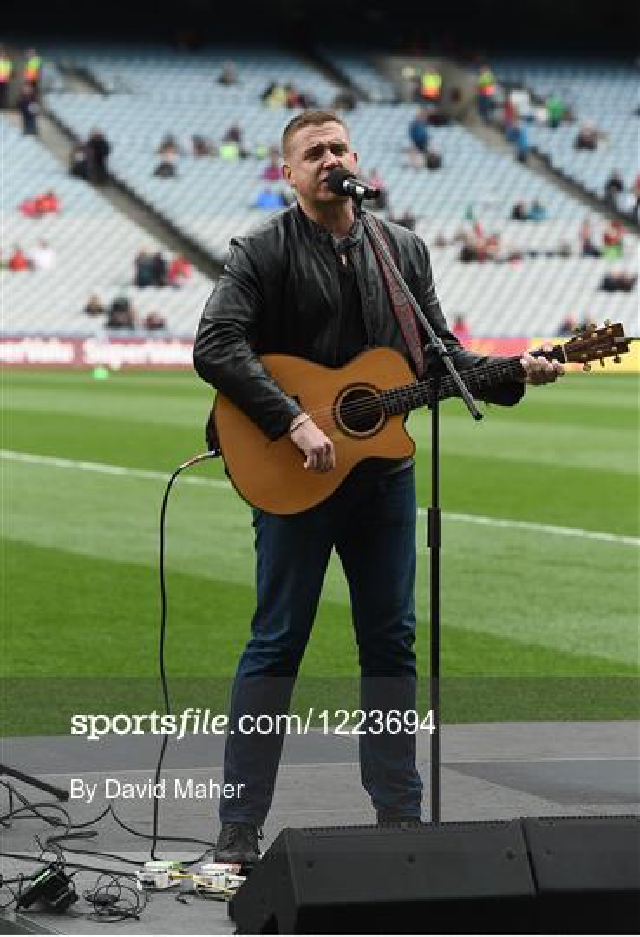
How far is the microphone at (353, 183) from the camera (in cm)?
612.1
